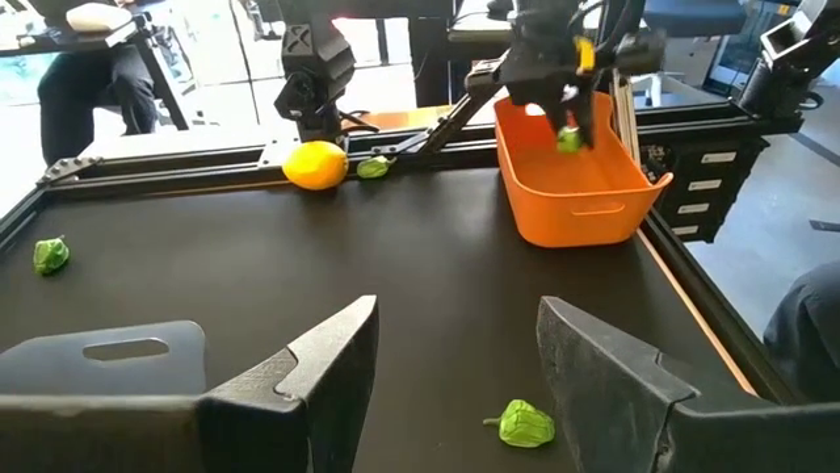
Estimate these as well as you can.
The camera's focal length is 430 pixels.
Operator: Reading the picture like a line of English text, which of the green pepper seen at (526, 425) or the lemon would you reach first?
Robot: the lemon
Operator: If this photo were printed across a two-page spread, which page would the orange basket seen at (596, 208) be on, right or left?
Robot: right
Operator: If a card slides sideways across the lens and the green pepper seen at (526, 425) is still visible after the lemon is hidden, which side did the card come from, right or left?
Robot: left
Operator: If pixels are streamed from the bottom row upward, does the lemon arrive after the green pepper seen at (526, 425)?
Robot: yes
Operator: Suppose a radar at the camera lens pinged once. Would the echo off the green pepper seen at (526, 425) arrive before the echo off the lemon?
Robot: yes
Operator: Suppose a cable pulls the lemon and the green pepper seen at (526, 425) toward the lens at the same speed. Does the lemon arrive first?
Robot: no
